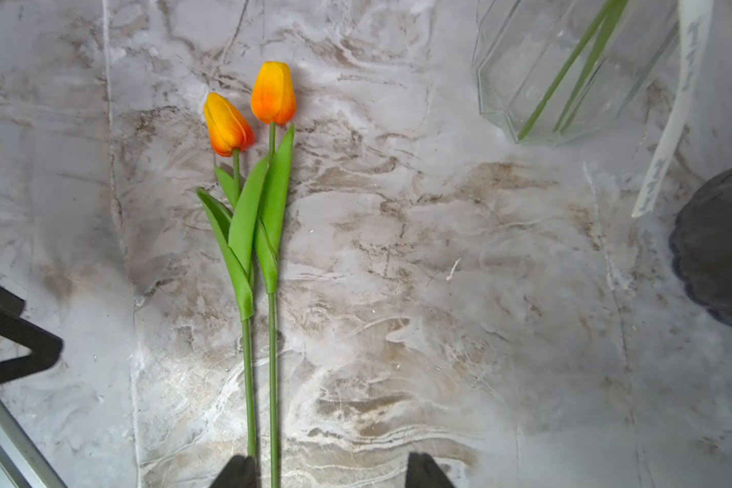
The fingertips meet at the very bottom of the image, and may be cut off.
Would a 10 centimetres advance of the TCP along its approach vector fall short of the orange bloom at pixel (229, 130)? yep
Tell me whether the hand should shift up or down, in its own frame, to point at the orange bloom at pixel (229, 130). up
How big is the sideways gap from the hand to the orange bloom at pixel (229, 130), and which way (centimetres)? left by 8.1
